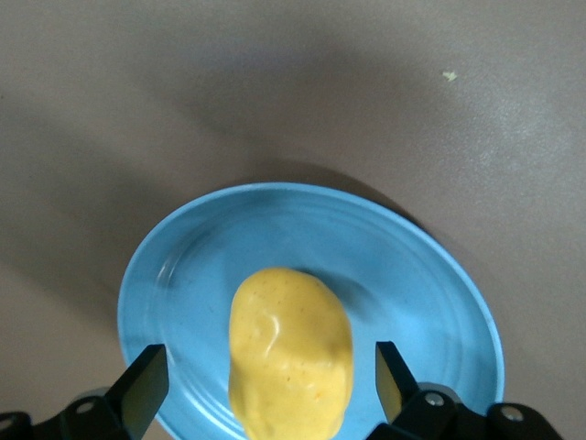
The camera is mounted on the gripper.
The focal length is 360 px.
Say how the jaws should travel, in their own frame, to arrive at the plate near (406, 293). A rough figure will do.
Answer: Right: 7 cm, up: 2 cm, forward: 1 cm
